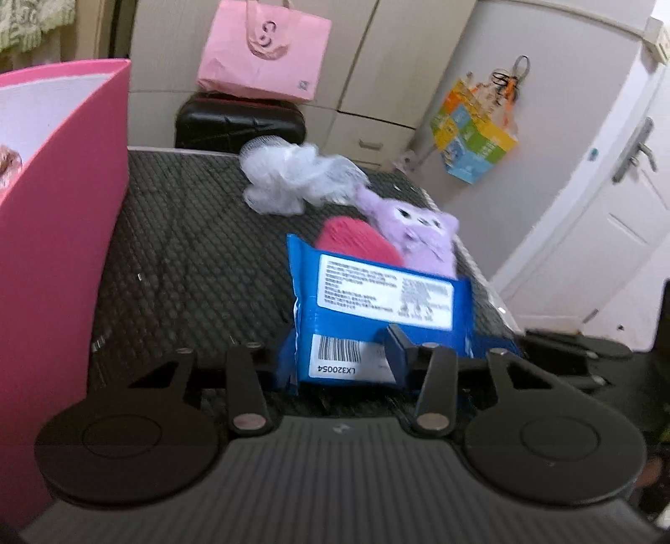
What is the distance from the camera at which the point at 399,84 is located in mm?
964

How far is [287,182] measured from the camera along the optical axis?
0.713 feet

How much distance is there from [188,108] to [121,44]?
39.7cm

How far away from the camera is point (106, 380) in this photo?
122mm

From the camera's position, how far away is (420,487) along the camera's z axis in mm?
42

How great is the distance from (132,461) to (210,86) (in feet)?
2.794

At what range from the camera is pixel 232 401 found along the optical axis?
6.6 cm

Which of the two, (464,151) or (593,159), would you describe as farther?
(464,151)

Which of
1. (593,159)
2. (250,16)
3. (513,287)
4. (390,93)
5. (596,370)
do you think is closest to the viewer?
(596,370)

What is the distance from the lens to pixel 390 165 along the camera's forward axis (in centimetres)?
116.0

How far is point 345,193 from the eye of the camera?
0.253 metres

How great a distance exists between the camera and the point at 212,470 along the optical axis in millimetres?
44

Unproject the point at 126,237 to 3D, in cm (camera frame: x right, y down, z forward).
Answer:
(-15.4, -1.6, 18.8)

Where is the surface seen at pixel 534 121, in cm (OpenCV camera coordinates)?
(51.1, -35.9, 64.5)

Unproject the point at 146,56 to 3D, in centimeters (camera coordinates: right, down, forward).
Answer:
(-55.5, -58.3, 62.6)

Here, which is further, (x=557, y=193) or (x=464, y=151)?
(x=464, y=151)

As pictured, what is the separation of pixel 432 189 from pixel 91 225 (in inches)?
41.93

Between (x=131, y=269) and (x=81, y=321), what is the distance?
0.200ft

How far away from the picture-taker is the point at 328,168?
23.6cm

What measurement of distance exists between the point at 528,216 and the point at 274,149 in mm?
695

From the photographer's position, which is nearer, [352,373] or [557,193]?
[352,373]

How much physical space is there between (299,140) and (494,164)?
0.546 m

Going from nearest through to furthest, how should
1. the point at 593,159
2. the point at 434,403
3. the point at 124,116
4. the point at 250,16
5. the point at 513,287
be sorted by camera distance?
1. the point at 434,403
2. the point at 124,116
3. the point at 593,159
4. the point at 250,16
5. the point at 513,287
